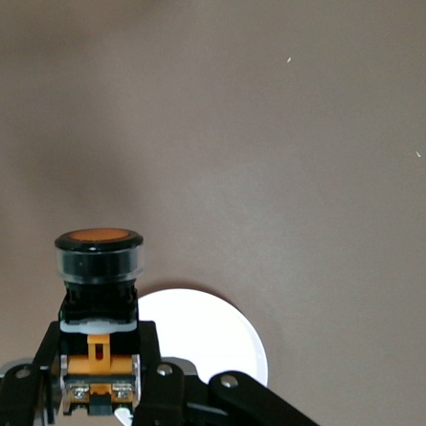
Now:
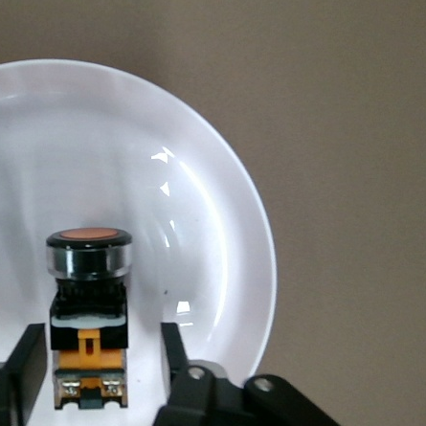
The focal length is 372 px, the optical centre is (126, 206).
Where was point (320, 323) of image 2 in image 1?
[293, 360]
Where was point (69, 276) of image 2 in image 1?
moved
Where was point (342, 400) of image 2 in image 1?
[313, 391]
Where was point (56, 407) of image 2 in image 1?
moved
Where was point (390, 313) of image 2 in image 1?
[322, 350]
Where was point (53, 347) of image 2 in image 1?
moved
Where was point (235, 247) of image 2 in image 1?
[246, 339]
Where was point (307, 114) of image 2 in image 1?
[261, 279]
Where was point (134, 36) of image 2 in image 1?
[186, 268]
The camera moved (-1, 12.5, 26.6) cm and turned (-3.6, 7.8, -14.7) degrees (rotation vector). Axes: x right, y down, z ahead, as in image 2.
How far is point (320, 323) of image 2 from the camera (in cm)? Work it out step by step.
Match in image 1: (293, 360)
Lens distortion: small
With the camera's turn undone = (293, 360) rotated by (3.6, -7.8, 14.7) degrees = (195, 356)
Shift in x = 195 - 320 = -125 px
Pixels from centre = 195 - 126 = 69 px
Depth = (focal length * move right - pixels from centre * move ahead) / shift = (372 * (-1) - 69 * 26.6) / (-125) = (-372 - 1835.4) / (-125) = -2207.4 / (-125) = 17.7 cm
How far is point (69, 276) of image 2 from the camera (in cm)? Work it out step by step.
Match in image 1: it moved, so can't triangulate
Depth: about 14.0 cm
